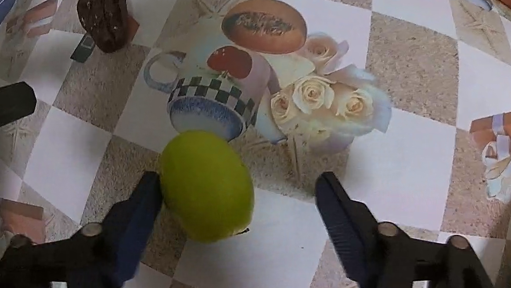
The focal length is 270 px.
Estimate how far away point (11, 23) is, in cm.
22.3
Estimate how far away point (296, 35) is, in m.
0.158
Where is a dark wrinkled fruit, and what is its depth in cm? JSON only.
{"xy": [102, 11], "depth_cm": 16.0}
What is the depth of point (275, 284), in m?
0.112
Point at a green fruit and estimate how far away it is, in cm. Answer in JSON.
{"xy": [205, 181], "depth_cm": 10.2}
